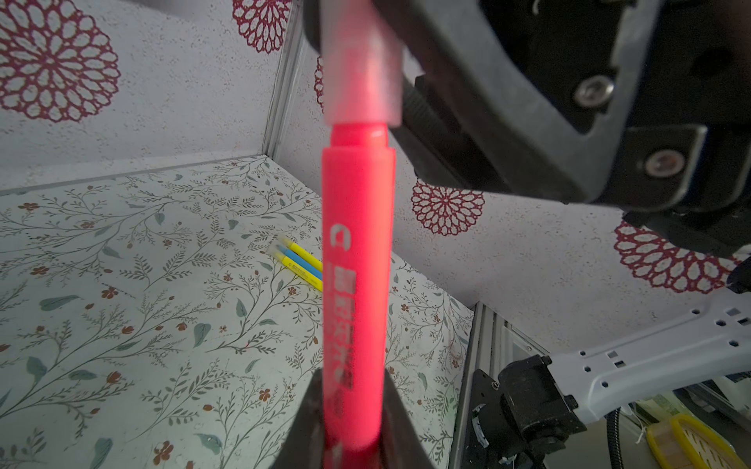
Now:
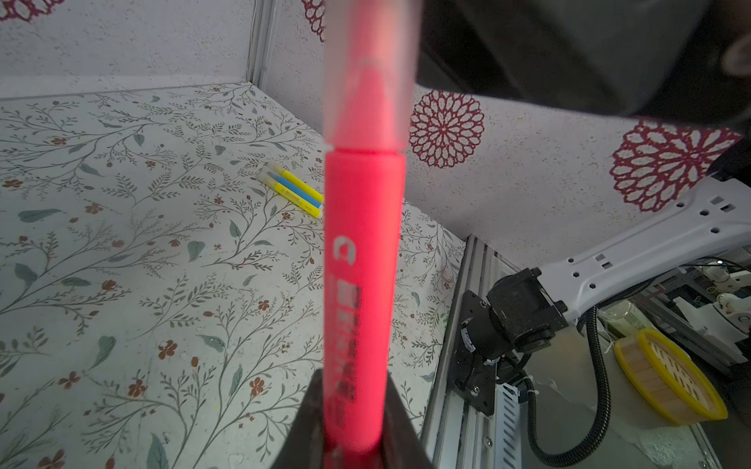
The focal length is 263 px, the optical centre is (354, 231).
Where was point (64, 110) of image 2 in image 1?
[96, 194]
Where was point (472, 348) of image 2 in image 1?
[485, 443]
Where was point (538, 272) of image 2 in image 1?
[548, 361]
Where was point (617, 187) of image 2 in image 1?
[624, 261]
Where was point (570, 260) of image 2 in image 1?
[582, 353]
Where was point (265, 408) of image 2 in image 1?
out of view
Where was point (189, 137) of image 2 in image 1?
[205, 213]
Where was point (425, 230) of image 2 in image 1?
[431, 299]
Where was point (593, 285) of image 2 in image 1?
[605, 383]
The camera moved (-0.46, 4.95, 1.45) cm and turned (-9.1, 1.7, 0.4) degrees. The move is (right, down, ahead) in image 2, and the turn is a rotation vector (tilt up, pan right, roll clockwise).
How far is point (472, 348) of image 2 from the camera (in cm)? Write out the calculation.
Same point in image 1: (485, 443)
Lens distortion: small, but non-square pixels can throw off triangulation
Depth by eye ~ 41.0 cm
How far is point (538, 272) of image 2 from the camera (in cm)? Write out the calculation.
Same point in image 1: (548, 361)
Lens distortion: small, but non-square pixels can throw off triangulation
Depth by eye ~ 34.7 cm
